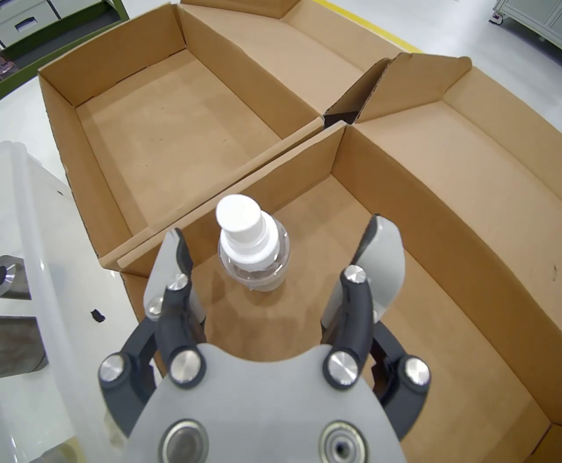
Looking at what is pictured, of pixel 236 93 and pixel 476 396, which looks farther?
pixel 236 93

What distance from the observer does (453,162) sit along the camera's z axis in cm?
17.6

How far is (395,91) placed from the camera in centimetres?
17.6

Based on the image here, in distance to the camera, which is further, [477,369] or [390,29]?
[390,29]

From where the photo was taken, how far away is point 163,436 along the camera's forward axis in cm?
4.4

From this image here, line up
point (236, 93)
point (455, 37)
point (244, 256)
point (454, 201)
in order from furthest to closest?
1. point (455, 37)
2. point (236, 93)
3. point (454, 201)
4. point (244, 256)

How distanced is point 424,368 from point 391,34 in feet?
6.626

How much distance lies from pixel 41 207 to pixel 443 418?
349 millimetres

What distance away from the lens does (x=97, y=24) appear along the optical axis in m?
0.744

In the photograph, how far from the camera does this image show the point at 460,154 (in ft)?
0.617

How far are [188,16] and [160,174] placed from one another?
0.229 m

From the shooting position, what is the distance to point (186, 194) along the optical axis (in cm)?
23.5

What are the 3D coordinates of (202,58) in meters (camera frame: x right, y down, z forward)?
(-0.106, -0.252, 0.309)

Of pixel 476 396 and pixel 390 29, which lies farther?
pixel 390 29

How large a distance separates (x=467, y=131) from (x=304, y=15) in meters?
0.342

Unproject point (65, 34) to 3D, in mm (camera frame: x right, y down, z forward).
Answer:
(-841, -778, 750)

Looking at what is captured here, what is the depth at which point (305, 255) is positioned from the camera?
0.202m

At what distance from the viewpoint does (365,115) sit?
0.563ft

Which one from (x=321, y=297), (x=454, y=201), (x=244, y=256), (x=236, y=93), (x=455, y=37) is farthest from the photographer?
(x=455, y=37)

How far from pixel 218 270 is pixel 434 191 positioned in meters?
0.192

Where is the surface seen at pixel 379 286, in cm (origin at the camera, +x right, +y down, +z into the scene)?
(4.3, 2.5, 8.4)

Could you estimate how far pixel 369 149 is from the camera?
171mm

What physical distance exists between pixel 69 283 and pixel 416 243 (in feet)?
0.876
